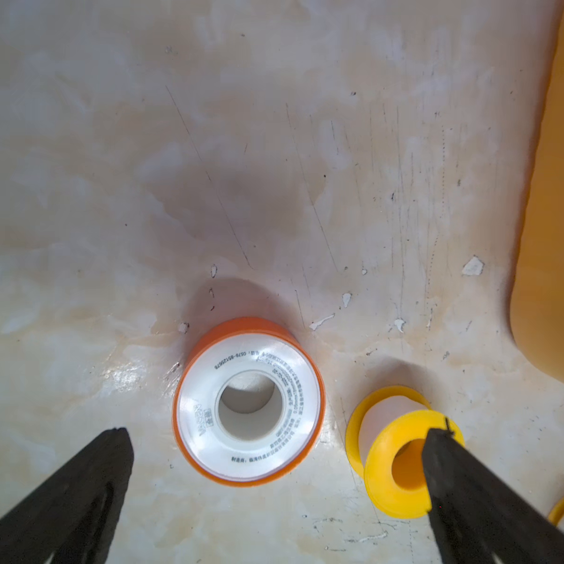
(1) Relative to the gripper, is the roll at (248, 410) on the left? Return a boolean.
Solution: True
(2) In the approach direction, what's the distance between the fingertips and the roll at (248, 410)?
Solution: 2.2 inches.
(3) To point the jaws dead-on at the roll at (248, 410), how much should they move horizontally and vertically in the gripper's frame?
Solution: Left 0.4 inches and down 1.9 inches.
